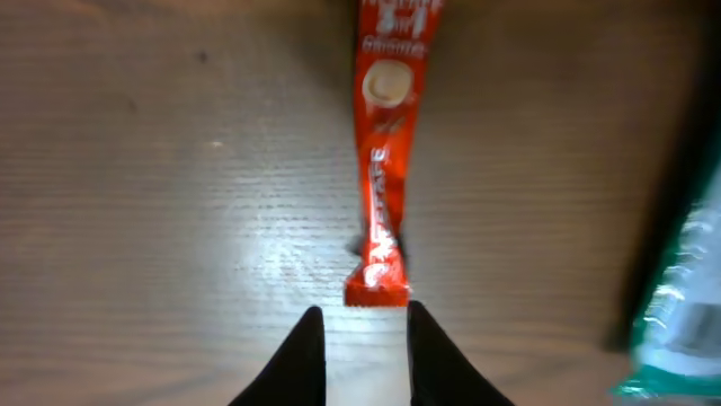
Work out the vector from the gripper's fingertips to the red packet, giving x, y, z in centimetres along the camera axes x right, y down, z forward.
1.6, -10.2, 4.1

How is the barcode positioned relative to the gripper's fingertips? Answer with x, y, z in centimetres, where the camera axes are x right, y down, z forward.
15.4, 2.8, 7.0

